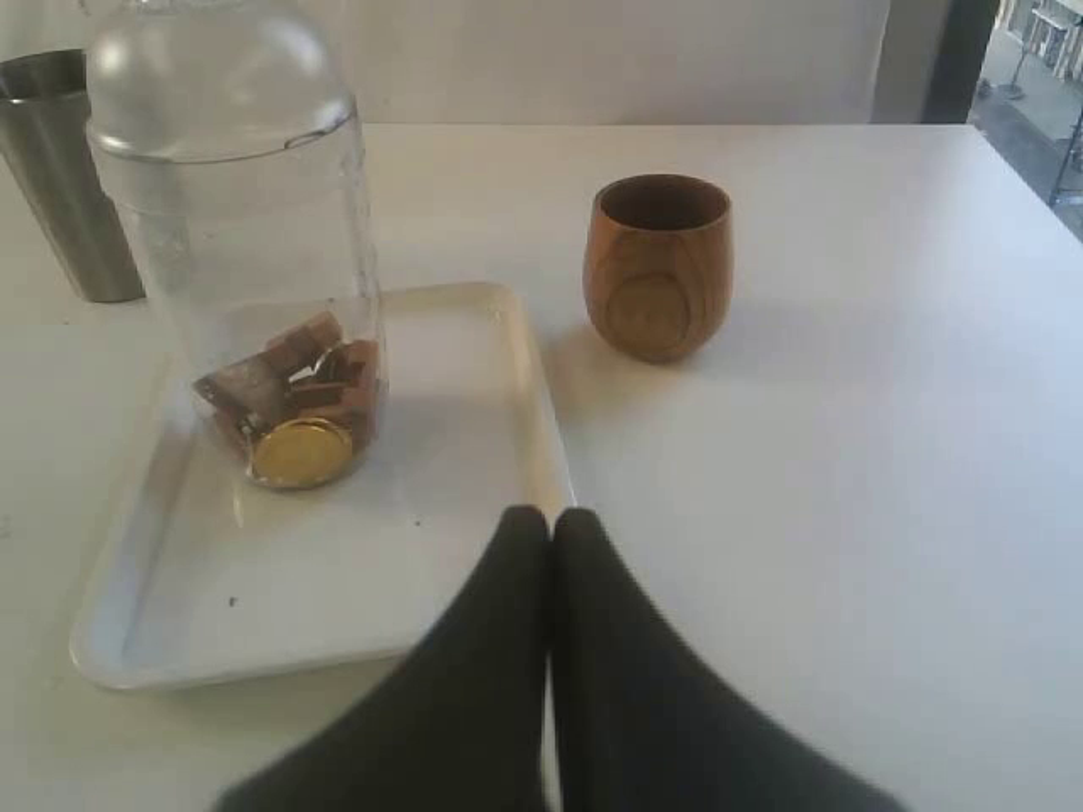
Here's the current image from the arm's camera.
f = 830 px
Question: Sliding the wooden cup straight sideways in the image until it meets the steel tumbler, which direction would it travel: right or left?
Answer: Left.

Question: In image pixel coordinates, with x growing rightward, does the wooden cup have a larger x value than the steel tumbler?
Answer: Yes.

